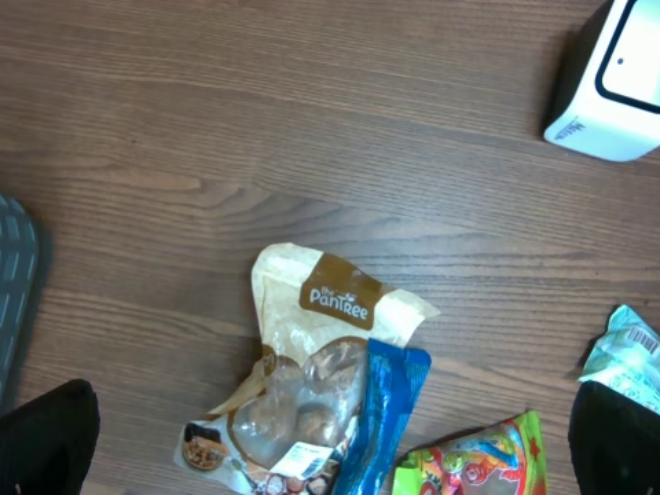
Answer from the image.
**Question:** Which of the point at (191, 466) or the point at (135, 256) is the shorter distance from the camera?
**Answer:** The point at (191, 466)

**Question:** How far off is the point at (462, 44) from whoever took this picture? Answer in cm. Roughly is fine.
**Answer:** About 43 centimeters

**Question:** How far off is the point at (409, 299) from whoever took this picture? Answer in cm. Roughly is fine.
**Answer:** About 40 centimeters

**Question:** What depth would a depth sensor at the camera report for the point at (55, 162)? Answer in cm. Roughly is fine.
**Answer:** About 41 centimeters

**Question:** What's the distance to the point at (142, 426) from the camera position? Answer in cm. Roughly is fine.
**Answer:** About 40 centimeters

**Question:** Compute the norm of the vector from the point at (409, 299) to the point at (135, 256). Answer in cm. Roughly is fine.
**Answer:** About 25 centimeters

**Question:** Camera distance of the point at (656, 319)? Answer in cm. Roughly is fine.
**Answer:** About 42 centimeters

